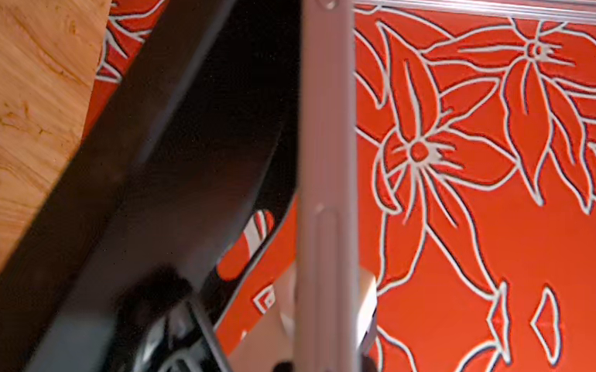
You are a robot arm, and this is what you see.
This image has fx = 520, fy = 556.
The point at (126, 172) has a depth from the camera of 7.1 cm.
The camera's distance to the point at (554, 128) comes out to 75.4 cm.
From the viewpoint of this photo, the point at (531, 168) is 74.4 cm away.
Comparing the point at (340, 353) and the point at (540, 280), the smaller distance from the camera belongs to the point at (340, 353).
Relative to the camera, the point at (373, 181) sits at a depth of 74.1 cm.
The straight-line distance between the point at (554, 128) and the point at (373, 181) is 28.0 cm.
